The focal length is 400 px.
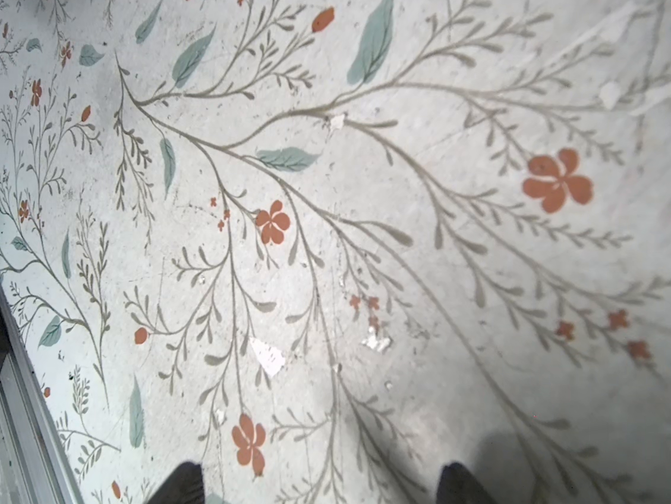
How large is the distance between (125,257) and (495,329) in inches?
6.80

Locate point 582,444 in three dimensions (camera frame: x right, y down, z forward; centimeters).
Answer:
(5.3, 3.9, 8.8)

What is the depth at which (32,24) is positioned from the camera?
28.6 cm

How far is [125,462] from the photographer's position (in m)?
0.182

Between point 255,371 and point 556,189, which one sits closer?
point 556,189

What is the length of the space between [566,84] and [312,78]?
7.7 centimetres

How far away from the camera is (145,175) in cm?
18.9

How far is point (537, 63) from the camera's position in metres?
0.099

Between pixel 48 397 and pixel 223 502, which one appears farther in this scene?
pixel 48 397

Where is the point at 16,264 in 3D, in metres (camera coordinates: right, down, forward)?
(-0.223, 0.008, 0.272)

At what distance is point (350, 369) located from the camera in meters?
0.121

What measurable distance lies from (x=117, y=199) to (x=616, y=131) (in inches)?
8.11

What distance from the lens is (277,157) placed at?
0.143m

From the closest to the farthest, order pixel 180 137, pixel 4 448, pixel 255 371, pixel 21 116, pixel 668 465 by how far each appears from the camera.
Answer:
pixel 668 465
pixel 255 371
pixel 180 137
pixel 4 448
pixel 21 116

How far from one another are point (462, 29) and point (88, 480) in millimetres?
248

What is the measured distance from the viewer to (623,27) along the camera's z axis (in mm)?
90

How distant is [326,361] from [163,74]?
0.489ft

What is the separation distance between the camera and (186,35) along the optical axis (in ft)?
0.587

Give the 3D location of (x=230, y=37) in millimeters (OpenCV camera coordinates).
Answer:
(-43, -82, 162)

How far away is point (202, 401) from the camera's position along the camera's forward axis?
0.156 metres

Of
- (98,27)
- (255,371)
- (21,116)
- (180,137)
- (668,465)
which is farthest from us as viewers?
(21,116)

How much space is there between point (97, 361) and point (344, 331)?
0.152 m

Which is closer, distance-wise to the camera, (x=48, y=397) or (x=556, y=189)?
(x=556, y=189)
